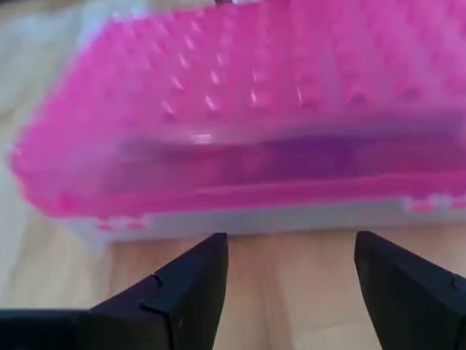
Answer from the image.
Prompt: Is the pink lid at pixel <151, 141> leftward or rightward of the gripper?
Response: Looks like left.

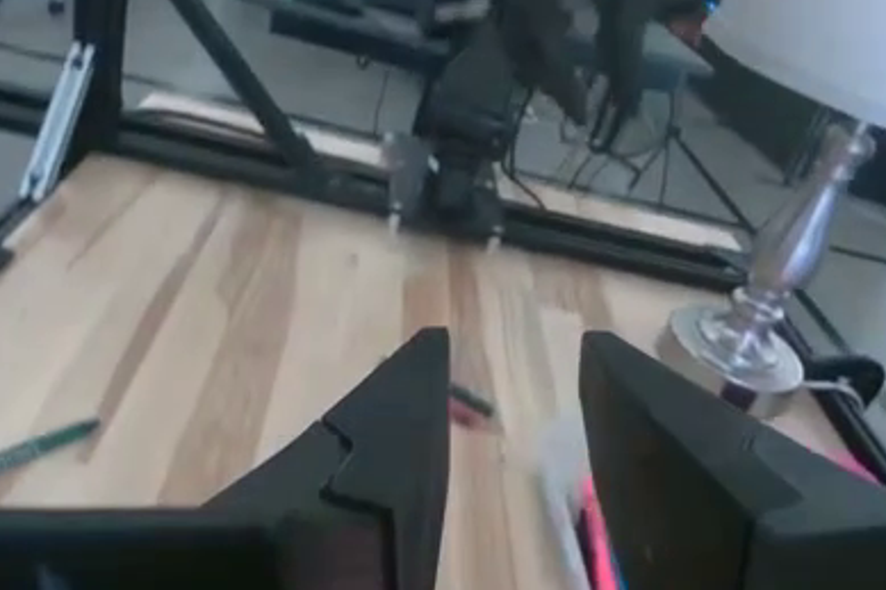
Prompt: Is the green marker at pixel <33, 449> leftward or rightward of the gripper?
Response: Looks like left.

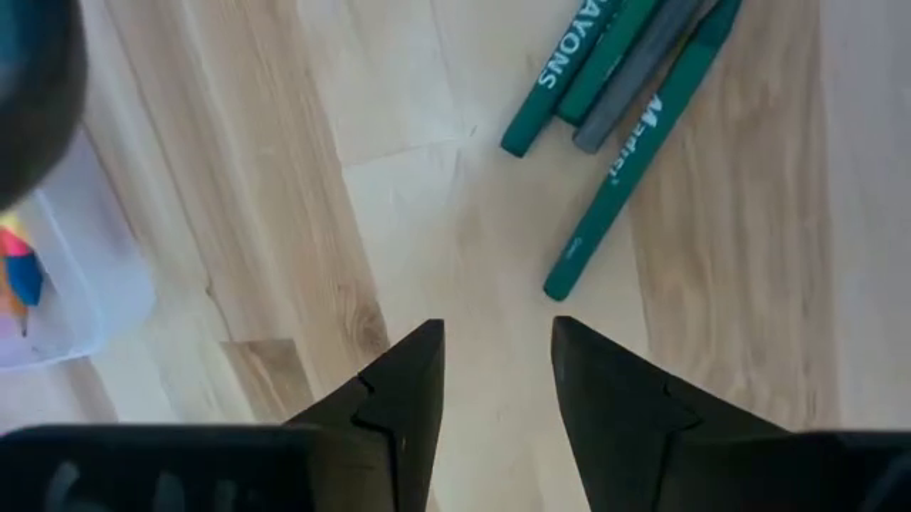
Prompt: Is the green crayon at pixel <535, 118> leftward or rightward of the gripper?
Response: Looks like right.

